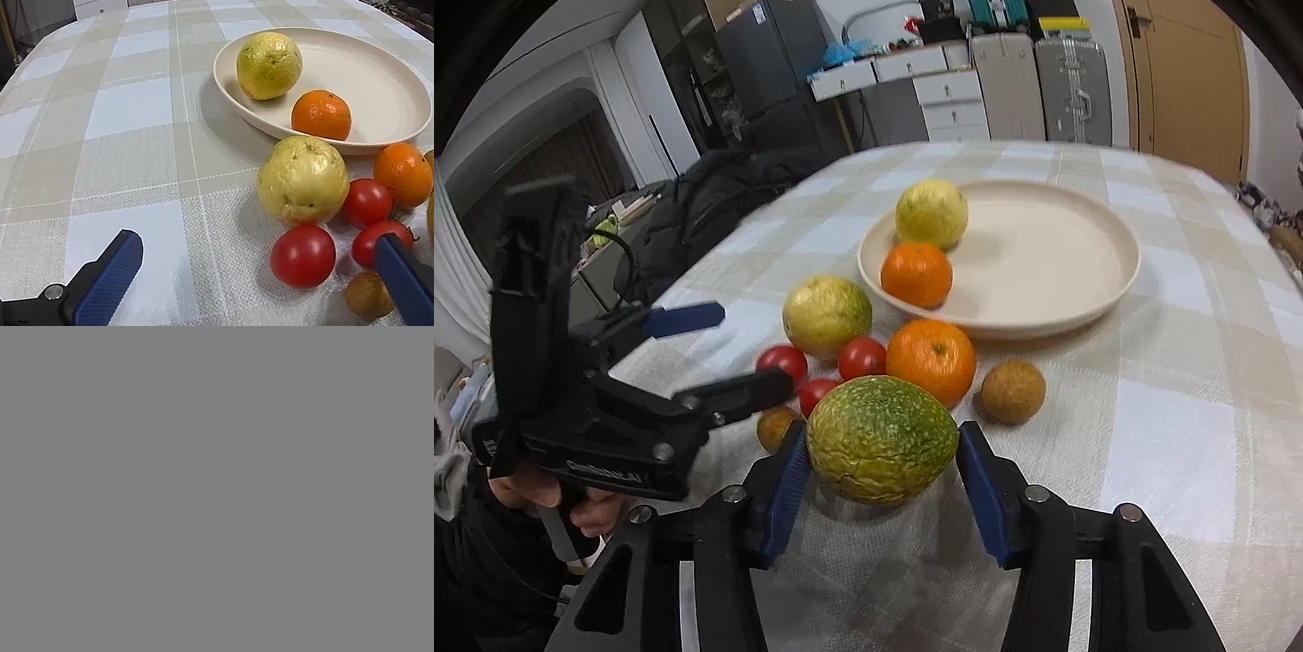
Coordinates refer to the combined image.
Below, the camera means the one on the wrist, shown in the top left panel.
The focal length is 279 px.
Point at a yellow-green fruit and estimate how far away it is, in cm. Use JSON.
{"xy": [269, 66], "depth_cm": 22.8}
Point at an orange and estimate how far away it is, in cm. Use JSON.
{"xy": [321, 114], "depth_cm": 19.8}
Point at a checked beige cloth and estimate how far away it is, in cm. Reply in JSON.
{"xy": [106, 121], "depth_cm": 24.3}
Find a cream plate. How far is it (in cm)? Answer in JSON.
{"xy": [392, 80], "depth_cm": 29.4}
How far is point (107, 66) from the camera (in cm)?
32.3
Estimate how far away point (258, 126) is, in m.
0.216
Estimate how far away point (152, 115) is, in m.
0.252
